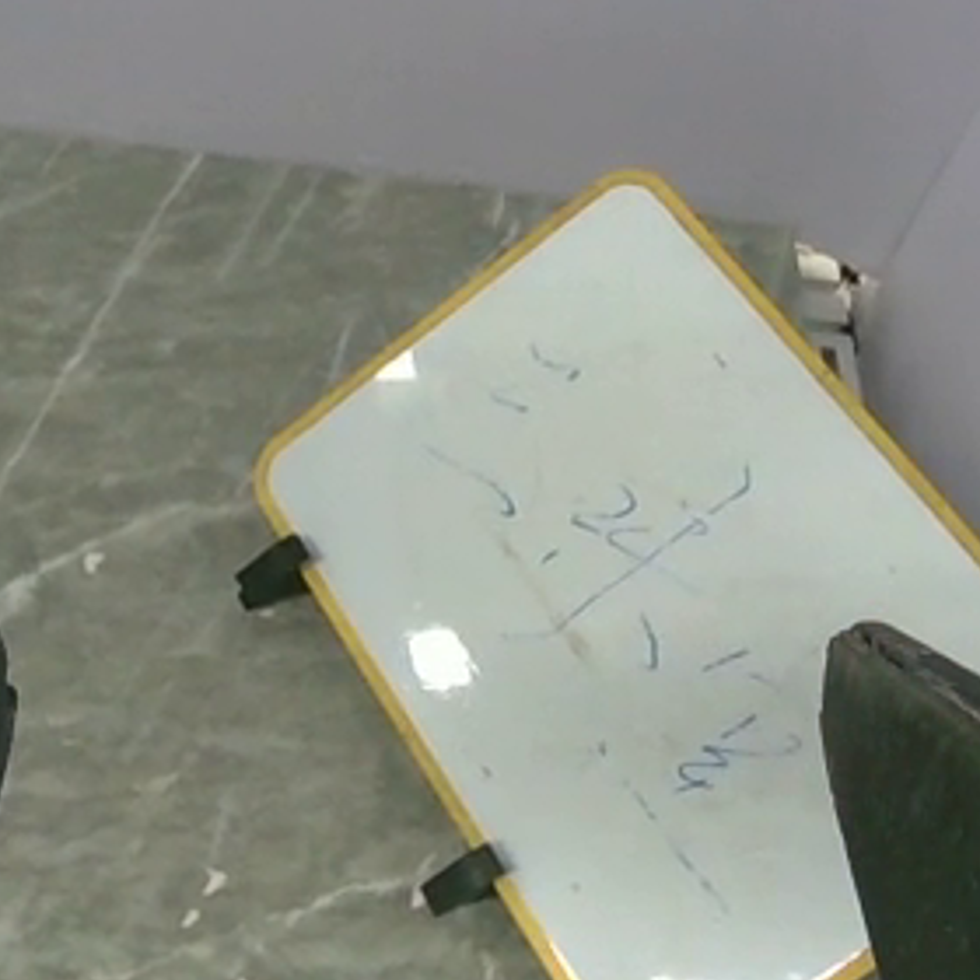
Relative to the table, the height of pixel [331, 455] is 48 mm.
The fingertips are 384 mm off the table.
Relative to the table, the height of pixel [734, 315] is 135 mm.
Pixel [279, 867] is 0 mm above the table.
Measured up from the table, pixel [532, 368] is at 95 mm.
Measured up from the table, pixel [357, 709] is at 0 mm.
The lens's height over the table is 516 mm.
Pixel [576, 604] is 71 mm above the table.
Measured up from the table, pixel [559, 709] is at 56 mm.
